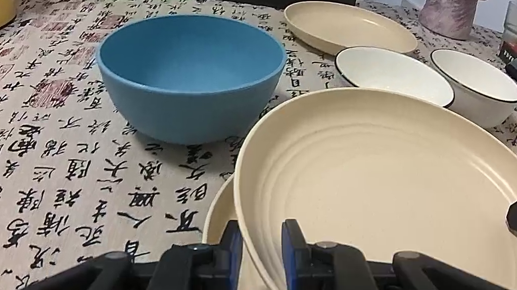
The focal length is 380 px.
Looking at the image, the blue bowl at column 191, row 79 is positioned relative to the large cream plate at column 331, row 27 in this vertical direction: down.
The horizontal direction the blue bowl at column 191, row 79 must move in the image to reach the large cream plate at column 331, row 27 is right.
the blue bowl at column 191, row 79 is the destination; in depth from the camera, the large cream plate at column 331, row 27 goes closer
